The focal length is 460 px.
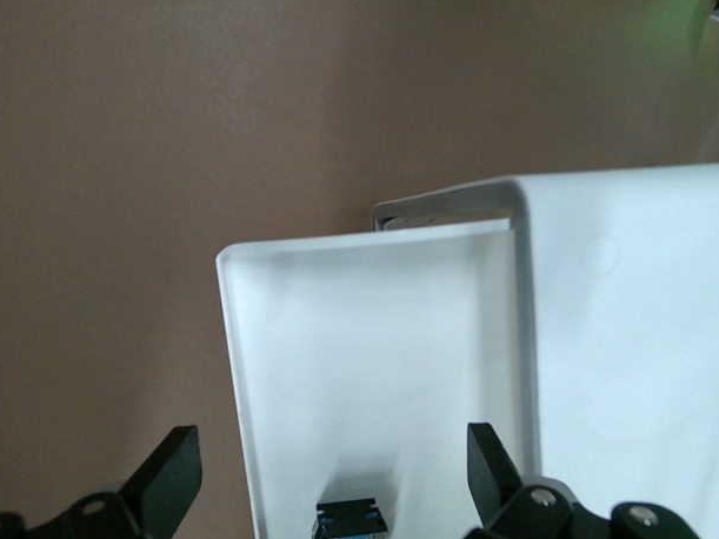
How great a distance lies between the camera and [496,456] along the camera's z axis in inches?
4.90

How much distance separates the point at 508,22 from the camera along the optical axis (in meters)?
0.448

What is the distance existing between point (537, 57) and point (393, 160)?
0.185 m

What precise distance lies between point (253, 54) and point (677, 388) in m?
0.401

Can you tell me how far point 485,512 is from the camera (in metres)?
0.124

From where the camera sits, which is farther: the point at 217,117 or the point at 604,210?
the point at 217,117

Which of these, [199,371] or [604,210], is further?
[199,371]

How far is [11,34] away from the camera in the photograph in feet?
1.225

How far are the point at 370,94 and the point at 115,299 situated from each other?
30.2 cm

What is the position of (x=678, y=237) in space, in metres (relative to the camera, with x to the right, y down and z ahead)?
(0.132, -0.013, 0.185)

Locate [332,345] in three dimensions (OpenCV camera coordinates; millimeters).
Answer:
(-14, 39, 232)

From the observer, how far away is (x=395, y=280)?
23.4 centimetres

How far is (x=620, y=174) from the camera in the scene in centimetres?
17.8

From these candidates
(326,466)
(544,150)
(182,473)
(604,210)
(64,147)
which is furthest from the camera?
(544,150)

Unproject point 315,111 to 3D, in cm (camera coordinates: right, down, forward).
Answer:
(-4.1, -14.8, 42.5)

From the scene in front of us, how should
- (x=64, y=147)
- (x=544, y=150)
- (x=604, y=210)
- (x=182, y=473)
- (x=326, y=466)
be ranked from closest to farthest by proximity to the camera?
(x=182, y=473), (x=604, y=210), (x=326, y=466), (x=64, y=147), (x=544, y=150)

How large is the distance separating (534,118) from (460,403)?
1.111 feet

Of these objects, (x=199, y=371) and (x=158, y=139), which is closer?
(x=158, y=139)

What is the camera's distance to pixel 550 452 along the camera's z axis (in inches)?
7.25

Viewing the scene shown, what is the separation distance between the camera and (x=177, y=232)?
16.33 inches

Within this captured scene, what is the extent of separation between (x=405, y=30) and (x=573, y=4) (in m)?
0.183

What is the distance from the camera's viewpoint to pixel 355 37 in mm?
423

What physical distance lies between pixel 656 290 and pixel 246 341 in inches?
7.24
